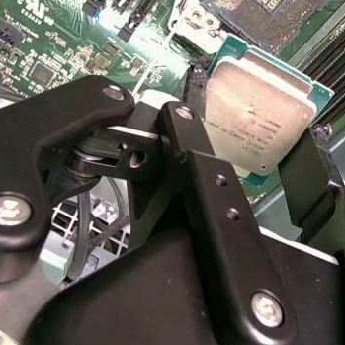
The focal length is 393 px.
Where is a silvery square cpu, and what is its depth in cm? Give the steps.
Pixel: (259, 121)
Opposite edges: (208, 79), (299, 138)
Size in pixels = sqrt((299 - 208)^2 + (138 - 79)^2) = 108 px
True size: about 4.3 cm
Distance from the camera = focal length * true size / size in pixels = 393 * 4.3 / 108 = 15.6 cm
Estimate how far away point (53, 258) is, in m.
0.192
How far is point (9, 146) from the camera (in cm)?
7.3
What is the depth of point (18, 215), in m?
0.062
